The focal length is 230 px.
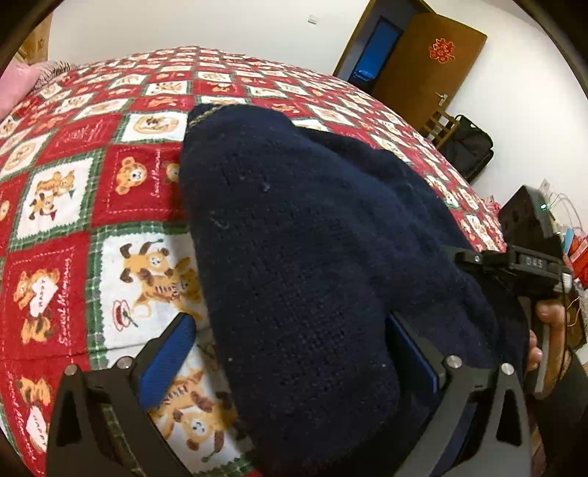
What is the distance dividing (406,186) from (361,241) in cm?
12.3

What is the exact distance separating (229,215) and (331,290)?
0.158 ft

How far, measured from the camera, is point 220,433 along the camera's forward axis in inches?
2.98

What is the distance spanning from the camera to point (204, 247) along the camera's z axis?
0.287 ft

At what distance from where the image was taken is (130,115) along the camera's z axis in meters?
0.181

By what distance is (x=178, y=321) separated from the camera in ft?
0.300

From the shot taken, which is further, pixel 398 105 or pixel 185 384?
pixel 398 105

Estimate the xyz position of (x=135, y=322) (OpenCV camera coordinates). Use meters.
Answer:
(-0.077, 0.037, 0.091)

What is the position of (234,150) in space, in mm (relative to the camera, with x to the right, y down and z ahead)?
(-24, -45, 93)

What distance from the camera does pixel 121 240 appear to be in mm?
112

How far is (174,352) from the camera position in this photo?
3.24 inches

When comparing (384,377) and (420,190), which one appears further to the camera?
(420,190)

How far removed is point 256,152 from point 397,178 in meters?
0.144

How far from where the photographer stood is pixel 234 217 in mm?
85

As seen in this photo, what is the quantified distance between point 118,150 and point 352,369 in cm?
23.4

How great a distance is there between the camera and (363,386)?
6.8cm

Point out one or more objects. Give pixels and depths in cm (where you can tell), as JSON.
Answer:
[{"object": "black bag", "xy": [467, 147], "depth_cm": 134.8}, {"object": "navy knitted sweater", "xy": [301, 235], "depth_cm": 8.4}, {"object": "brown door", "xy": [423, 66]}, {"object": "red patterned bedspread", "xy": [66, 206]}]
